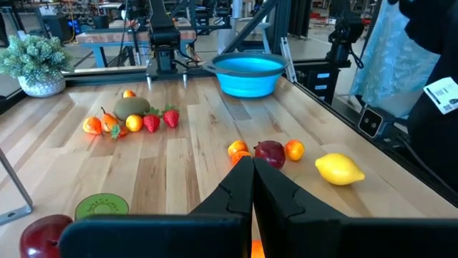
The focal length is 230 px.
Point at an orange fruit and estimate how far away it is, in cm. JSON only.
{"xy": [295, 149], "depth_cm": 37.0}
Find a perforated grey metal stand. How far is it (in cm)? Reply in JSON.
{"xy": [19, 212], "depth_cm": 28.7}
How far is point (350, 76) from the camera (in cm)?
285.3
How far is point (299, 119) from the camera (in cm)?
50.5
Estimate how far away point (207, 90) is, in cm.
65.8
